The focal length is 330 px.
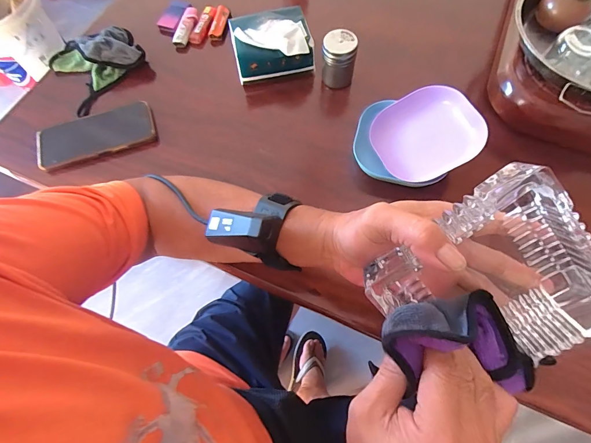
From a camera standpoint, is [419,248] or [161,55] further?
[161,55]

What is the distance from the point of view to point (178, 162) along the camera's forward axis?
0.488 metres

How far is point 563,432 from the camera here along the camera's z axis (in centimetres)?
91.3

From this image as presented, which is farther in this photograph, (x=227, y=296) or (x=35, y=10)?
(x=35, y=10)

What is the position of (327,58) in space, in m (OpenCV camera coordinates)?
(0.047, -0.243, 0.498)

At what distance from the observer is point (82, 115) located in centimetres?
51.5

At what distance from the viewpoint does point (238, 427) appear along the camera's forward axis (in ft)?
1.223

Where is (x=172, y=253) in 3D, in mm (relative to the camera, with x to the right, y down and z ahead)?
(-138, 36, 377)

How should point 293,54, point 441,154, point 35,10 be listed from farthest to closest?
point 35,10 > point 293,54 > point 441,154

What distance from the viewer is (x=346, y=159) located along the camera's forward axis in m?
0.492

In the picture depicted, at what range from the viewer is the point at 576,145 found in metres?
0.466

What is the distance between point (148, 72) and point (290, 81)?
0.247 m

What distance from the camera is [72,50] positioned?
0.552 meters

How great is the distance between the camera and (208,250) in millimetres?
360

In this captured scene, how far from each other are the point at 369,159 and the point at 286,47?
8.22 inches

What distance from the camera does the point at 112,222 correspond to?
313 mm

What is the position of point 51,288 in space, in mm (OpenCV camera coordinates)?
(-183, 51, 252)

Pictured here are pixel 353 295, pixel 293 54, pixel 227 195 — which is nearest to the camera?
pixel 227 195

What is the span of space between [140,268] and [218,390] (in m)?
0.890

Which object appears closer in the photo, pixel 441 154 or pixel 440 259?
pixel 440 259

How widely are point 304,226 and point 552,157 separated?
16.58 inches

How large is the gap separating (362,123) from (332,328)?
0.785 m

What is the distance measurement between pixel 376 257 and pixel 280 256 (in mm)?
100
